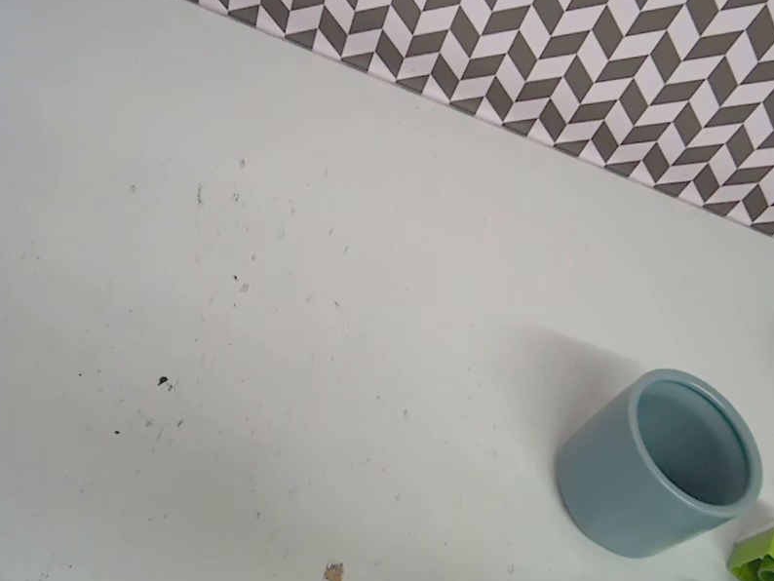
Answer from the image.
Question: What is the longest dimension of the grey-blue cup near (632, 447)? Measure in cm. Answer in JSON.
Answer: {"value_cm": 10.0}

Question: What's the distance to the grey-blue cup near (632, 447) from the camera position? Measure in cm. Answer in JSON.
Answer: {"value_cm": 32.3}

